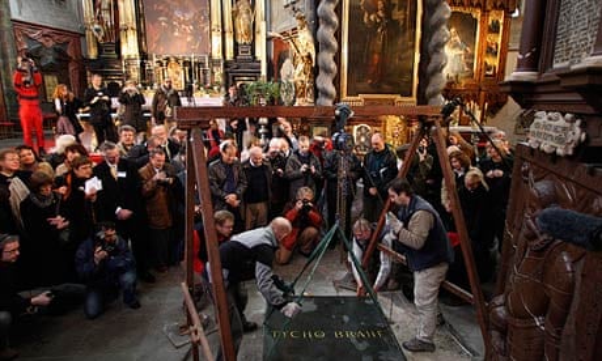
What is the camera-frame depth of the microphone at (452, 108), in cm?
293.2
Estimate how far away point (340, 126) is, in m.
2.893
